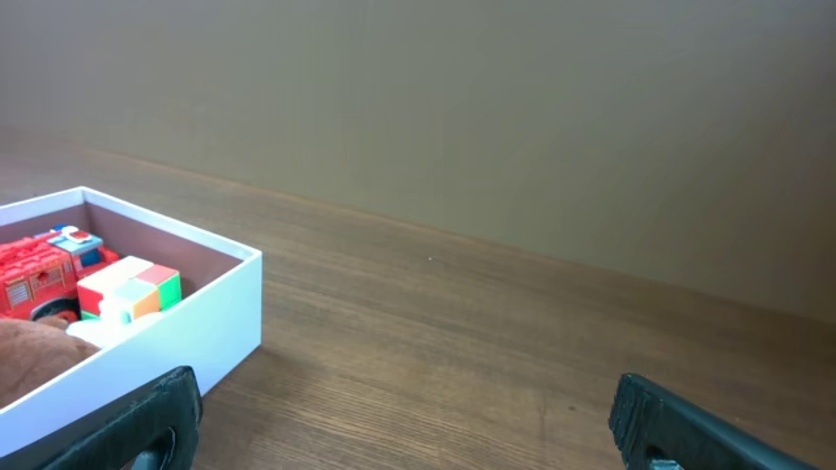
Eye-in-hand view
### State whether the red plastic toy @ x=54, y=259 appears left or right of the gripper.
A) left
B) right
A

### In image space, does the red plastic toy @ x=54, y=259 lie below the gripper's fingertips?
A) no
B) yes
A

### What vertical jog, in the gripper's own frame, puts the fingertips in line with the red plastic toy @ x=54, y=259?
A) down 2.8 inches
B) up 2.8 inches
A

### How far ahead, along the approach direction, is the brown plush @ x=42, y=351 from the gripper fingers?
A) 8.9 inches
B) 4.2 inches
B

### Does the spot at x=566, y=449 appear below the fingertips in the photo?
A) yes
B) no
A

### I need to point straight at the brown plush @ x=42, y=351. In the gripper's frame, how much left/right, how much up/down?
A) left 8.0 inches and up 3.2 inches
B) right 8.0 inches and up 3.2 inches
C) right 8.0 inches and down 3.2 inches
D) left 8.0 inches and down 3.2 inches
D

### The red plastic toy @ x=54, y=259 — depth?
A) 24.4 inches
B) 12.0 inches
B

